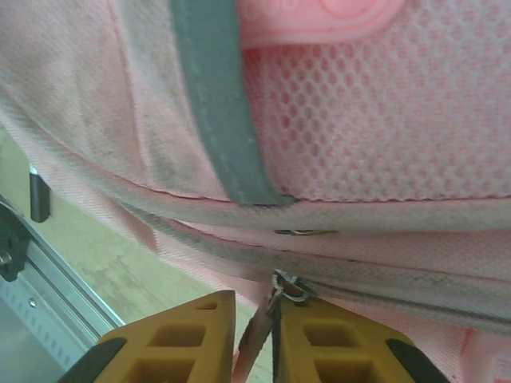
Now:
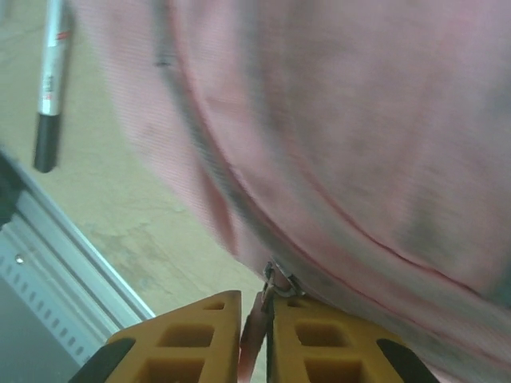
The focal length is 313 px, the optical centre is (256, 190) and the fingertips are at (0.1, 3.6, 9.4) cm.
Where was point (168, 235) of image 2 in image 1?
[139, 264]
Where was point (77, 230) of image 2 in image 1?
[72, 270]
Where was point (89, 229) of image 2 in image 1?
[80, 267]
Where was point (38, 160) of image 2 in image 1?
[34, 211]
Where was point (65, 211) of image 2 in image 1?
[62, 254]
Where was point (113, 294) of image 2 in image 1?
[107, 324]
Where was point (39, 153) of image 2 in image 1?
[34, 205]
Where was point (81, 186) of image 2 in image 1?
[70, 230]
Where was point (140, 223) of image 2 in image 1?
[116, 255]
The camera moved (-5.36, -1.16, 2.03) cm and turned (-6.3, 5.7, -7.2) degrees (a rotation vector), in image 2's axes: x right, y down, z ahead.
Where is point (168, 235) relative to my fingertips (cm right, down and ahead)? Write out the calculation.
In image 1: (139, 264)
Lens distortion: small
Without the rotation = (139, 264) rotated by (6.3, -5.7, 7.2) degrees = (98, 213)
Disparity in x = 98 - 168 = -70 px
Pixels from centre = 98 - 256 = -158 px
Depth = (focal length * move right - pixels from centre * move ahead) / disparity = (313 * (-5.36) - (-158) * 2.03) / (-70) = (-1677.68 - (-320.74)) / (-70) = -1356.94 / (-70) = 19.4 cm
Right of the camera = (x - centre x) * depth / focal length = (168 - 256) * 19.4 / 313 = -5.5 cm
Down from the camera = (y - centre y) * depth / focal length = (235 - 190) * 19.4 / 313 = 2.8 cm
Offset = (right, down, depth) - fingertips = (-5.5, 2.8, 19.4) - (0.1, 3.6, 9.4) = (-5.6, -0.8, 10.0) cm
Would the fingertips close on that exact spot? no
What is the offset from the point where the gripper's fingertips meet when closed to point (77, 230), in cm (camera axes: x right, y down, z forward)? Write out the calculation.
In image 1: (72, 270)
Lens distortion: small
Without the rotation = (72, 270) rotated by (6.3, -5.7, 7.2) degrees = (24, 212)
Disparity in x = 24 - 77 = -53 px
Pixels from centre = 24 - 256 = -232 px
Depth = (focal length * move right - pixels from centre * move ahead) / disparity = (313 * (-5.36) - (-232) * 2.03) / (-53) = (-1677.68 - (-470.96)) / (-53) = -1206.72 / (-53) = 22.8 cm
Right of the camera ~ -13.3 cm
Down from the camera ~ 3.0 cm
Offset = (right, down, depth) - fingertips = (-13.3, 3.0, 22.8) - (0.1, 3.6, 9.4) = (-13.4, -0.6, 13.4) cm
Would the fingertips close on that exact spot? no
